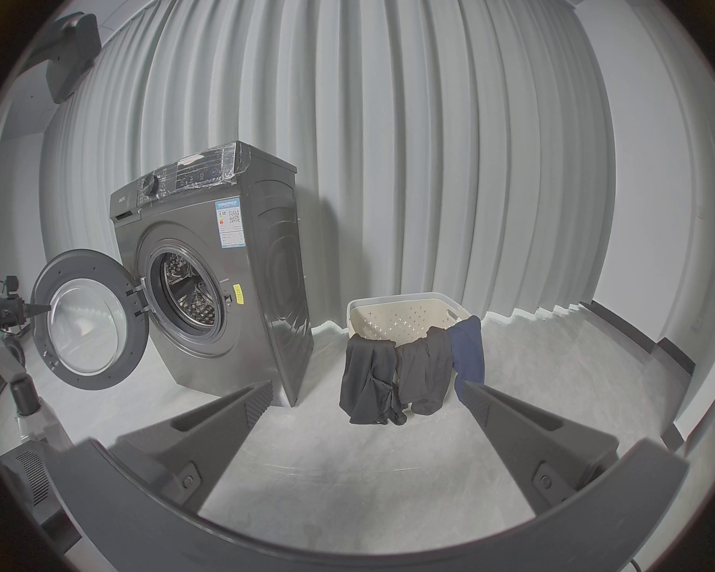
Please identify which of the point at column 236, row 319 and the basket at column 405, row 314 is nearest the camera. point at column 236, row 319
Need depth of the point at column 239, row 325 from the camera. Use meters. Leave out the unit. 0.516
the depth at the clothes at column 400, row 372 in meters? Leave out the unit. 0.507
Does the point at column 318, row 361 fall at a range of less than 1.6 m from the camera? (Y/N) Y.
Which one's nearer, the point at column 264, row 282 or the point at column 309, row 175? point at column 264, row 282
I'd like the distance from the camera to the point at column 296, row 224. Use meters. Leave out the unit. 0.761
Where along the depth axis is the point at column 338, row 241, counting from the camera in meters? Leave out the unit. 0.933
